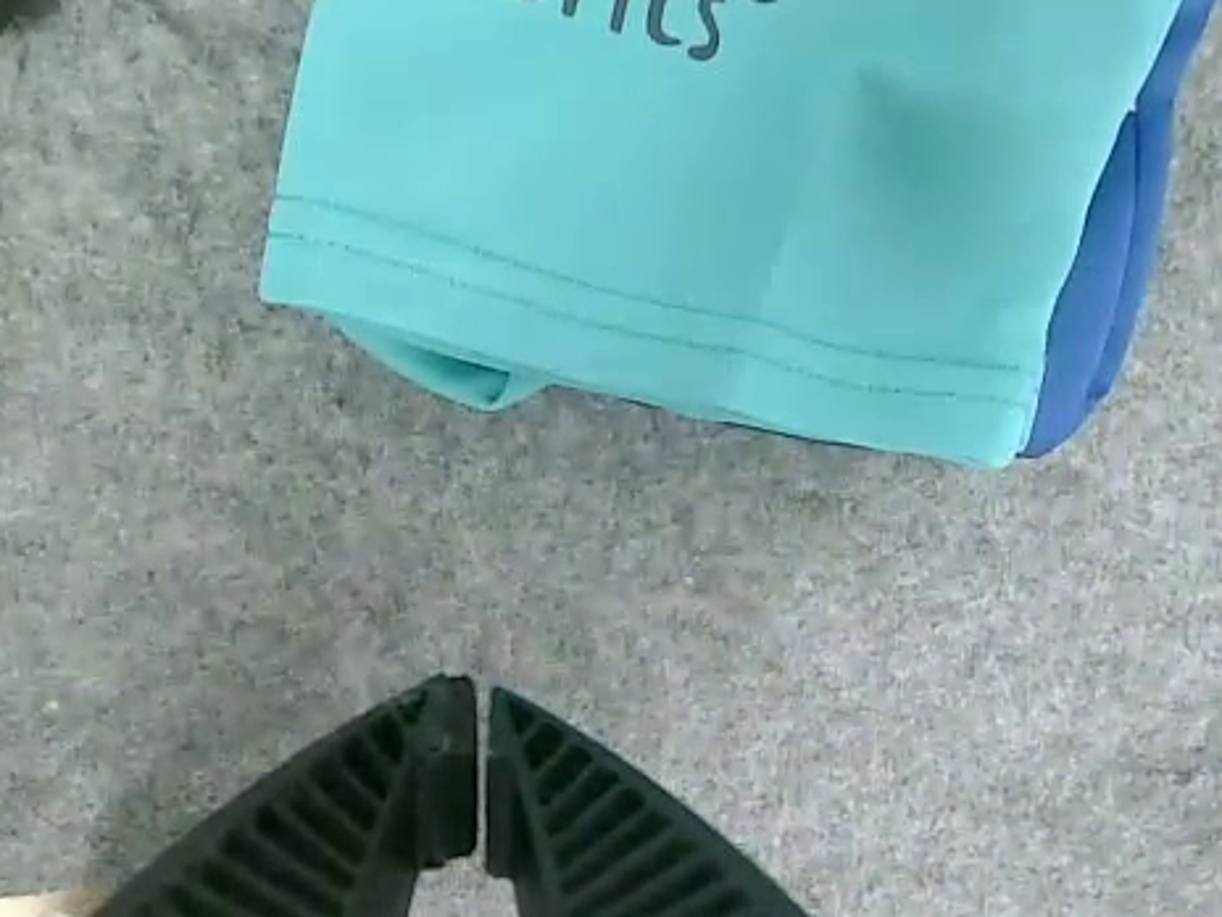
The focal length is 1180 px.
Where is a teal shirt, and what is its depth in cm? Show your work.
Location: (746, 180)
Endpoints: (299, 81), (1165, 181)
Size in pixels = √((1165 − 299)² + (181 − 81)²) = 872 px
Real size ≈ 16.3 cm
Distance from the camera = focal length × real size / size in pixels = 1180 × 16.3 / 872 = 22.1 cm
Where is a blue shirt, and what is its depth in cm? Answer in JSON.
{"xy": [1115, 283], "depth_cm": 23.1}
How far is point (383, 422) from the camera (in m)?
0.25
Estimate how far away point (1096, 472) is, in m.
0.28
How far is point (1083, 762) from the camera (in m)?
0.29
